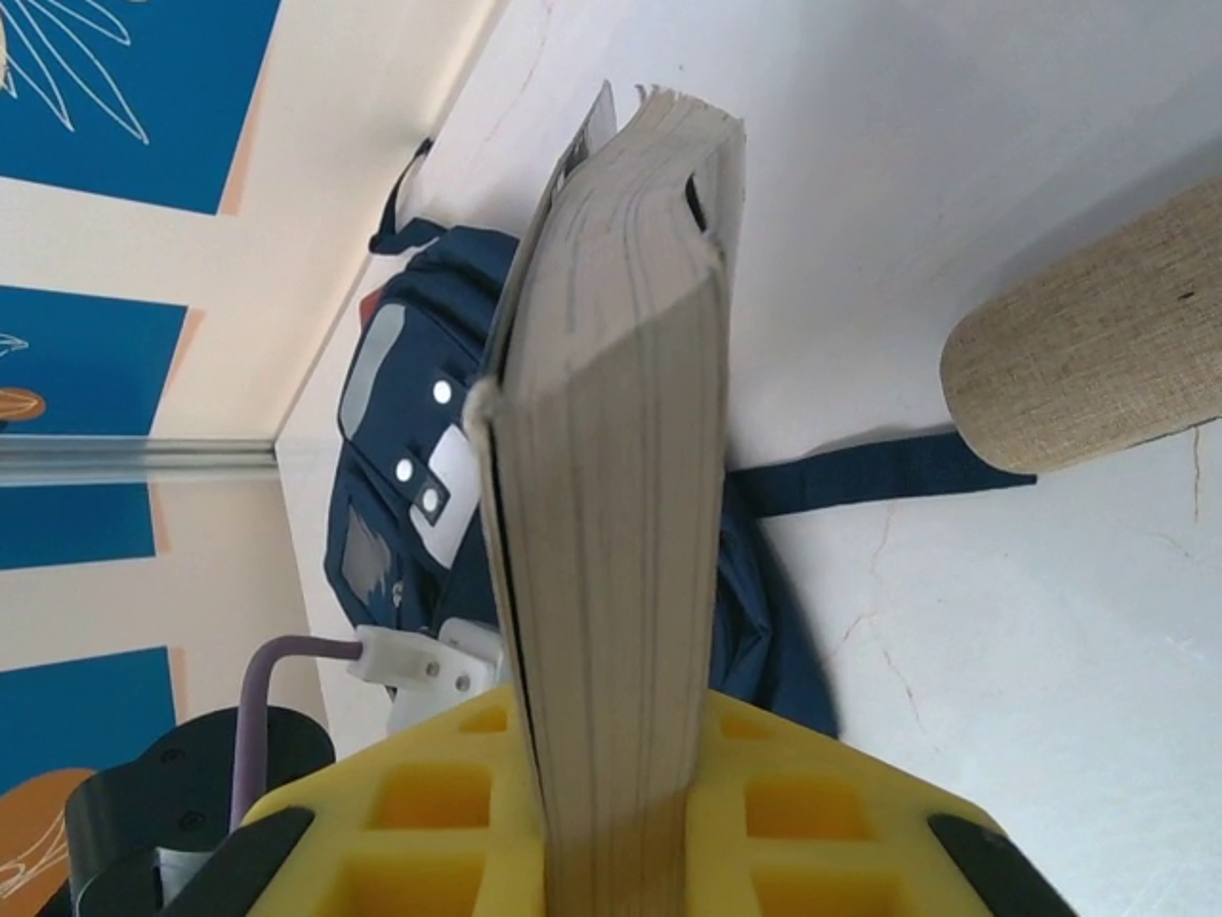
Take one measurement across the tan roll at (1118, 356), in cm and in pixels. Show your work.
Physical span ~ 6.1 cm
Edge pixels: (1065, 258), (1162, 436)
Span in pixels = sqrt((1162 - 1065)**2 + (436 - 258)**2) = 203 px
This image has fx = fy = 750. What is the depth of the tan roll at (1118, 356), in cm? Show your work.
Distance = focal length * physical span / span in pixels = 750 * 6.1 / 203 = 22.5 cm
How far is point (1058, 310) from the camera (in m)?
0.230
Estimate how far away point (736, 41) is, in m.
0.369
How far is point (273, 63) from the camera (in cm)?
54.6
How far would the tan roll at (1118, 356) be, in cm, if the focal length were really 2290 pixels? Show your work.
Distance = focal length * physical span / span in pixels = 2290 * 6.1 / 203 = 68.8 cm
